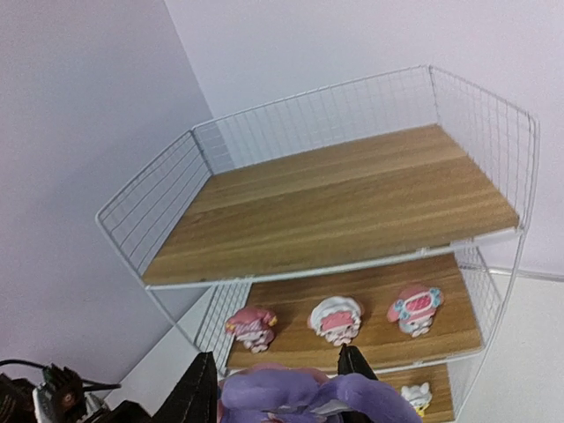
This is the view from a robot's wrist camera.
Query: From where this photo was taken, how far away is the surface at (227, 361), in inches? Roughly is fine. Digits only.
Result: 13
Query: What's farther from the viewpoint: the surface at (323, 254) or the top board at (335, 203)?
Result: top board at (335, 203)
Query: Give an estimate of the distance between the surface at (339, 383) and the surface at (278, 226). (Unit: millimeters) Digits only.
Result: 166
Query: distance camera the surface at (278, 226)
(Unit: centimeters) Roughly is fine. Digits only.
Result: 24
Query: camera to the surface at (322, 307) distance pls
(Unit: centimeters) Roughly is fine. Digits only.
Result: 29
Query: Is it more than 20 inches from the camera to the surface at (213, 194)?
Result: no
